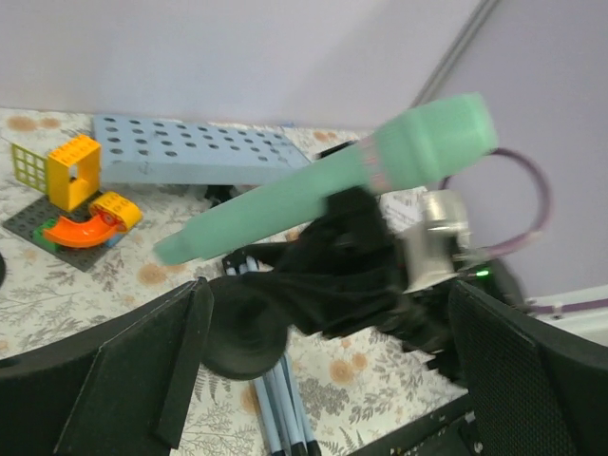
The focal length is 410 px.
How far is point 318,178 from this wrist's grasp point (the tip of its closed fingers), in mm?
108

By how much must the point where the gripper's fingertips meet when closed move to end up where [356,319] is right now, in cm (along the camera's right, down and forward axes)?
(3.4, 5.3, 17.7)

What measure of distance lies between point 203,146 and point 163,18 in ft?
0.722

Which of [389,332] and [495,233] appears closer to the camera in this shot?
[389,332]

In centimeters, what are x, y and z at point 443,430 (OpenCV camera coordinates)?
(22.5, 32.8, 63.8)

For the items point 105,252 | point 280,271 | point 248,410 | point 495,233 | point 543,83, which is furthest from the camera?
point 495,233

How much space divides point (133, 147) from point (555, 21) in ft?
2.887

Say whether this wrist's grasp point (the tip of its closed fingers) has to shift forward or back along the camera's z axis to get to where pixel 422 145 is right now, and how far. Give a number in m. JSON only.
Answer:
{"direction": "forward", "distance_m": 0.075}

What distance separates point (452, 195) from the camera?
29.5 cm

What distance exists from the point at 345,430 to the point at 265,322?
27.1cm

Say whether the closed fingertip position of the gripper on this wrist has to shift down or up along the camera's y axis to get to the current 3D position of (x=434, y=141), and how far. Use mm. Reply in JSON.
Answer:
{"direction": "up", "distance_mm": 69}

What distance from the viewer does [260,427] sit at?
1.780 ft

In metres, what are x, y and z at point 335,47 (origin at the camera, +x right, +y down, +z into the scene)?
(0.070, -0.391, 0.882)

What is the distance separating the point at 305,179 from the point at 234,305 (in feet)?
0.677

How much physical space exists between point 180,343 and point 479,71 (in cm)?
106.7

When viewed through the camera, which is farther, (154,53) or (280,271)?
(154,53)

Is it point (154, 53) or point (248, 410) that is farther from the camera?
point (154, 53)

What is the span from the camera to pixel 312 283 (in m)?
0.313

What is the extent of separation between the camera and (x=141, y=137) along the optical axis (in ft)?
2.464

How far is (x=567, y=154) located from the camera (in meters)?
0.830

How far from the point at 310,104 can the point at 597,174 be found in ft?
2.113

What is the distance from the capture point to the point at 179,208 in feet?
2.375

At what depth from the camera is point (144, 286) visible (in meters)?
0.610

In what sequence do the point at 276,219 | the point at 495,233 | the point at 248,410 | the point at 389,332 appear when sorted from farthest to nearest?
the point at 495,233
the point at 248,410
the point at 389,332
the point at 276,219

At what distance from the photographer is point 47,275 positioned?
569 millimetres

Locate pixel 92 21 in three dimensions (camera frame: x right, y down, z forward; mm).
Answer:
(-330, -324, 663)

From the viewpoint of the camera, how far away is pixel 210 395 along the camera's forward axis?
1.793 ft
